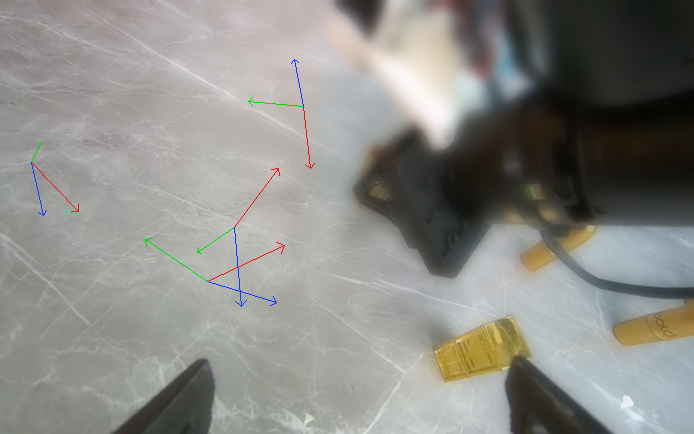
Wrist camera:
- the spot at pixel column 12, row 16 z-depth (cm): 34.0
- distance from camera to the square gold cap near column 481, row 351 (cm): 17.5
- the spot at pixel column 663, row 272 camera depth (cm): 30.0
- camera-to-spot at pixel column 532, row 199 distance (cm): 11.7
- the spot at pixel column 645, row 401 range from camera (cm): 23.6
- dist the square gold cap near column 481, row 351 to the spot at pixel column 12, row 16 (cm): 55.1
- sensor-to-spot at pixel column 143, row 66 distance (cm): 33.2
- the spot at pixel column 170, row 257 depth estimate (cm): 24.0
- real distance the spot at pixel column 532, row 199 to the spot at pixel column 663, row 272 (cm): 32.0
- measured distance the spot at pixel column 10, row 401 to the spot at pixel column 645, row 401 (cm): 43.7
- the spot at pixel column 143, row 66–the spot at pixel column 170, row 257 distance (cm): 22.0
